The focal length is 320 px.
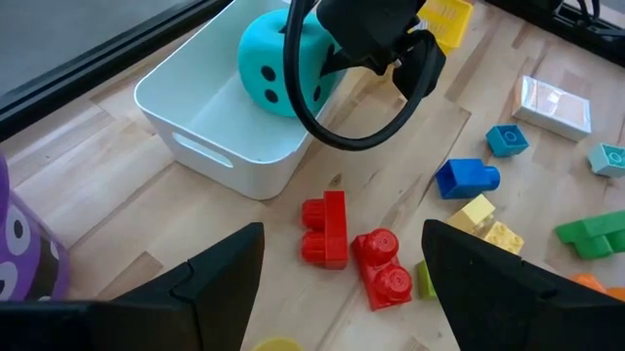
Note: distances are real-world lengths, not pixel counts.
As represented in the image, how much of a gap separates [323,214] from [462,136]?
21.9 cm

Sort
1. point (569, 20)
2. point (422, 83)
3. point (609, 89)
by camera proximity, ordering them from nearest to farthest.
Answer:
point (422, 83), point (609, 89), point (569, 20)

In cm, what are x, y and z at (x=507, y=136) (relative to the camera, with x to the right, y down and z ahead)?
(22.6, -5.0, 37.0)

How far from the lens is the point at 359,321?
26.5 cm

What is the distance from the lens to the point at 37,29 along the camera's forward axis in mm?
1663

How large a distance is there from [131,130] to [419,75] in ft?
0.95

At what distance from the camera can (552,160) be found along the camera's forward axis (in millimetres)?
385

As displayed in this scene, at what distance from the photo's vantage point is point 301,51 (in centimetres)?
28.6

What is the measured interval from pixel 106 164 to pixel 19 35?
6.607 ft

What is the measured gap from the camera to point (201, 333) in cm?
6.2

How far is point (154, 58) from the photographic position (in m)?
0.39

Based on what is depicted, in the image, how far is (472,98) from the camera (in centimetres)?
42.3

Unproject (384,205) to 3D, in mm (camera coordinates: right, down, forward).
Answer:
(70, 27, 323)

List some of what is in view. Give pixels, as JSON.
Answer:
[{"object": "teal die", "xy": [278, 63]}]

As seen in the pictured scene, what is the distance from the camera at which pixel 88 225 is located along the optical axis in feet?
0.90

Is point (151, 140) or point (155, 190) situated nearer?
point (155, 190)

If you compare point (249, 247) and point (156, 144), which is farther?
point (156, 144)
